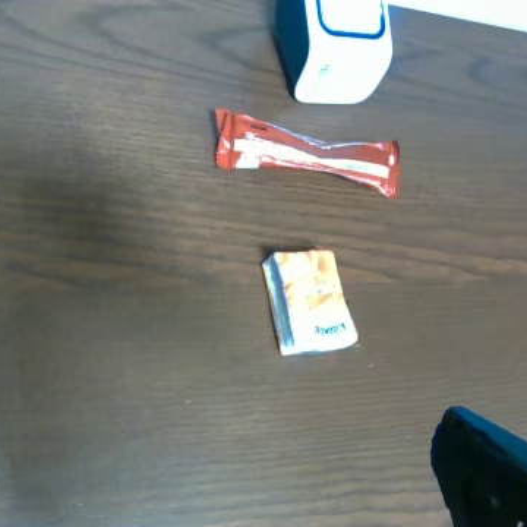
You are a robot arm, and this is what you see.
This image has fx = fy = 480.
For a straight-on approach to the white scanner at pixel 331,31, what lateral and vertical repositioning does the gripper need first (centimeters)?
right 10.5, then up 7.3

What's the forward offset of the white scanner at pixel 331,31 from the fingertips along the tool axis (centimeters)? Number only.
37.9

